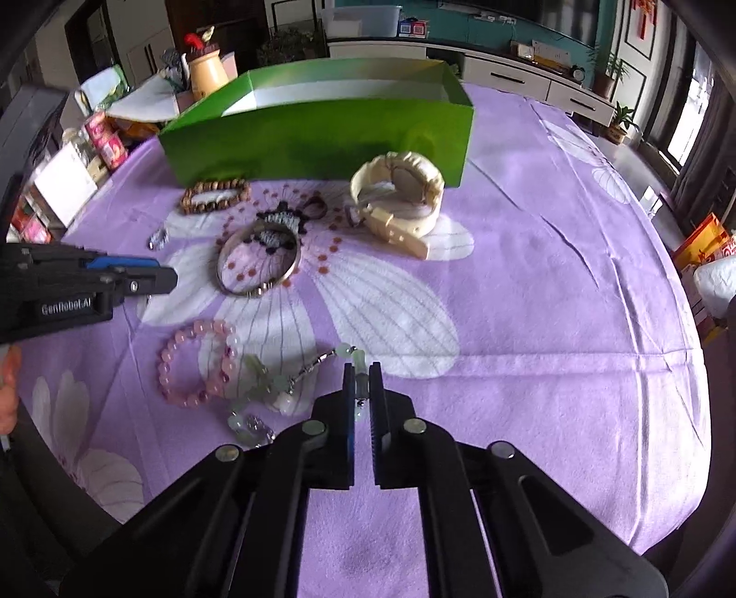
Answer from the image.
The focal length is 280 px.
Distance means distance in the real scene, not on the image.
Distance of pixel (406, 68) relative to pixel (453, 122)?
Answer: The distance is about 20.4cm.
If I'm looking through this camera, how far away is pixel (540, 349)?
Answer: Roughly 13.9cm from the viewpoint.
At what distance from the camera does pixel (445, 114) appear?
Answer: It's roughly 15.7cm from the lens.
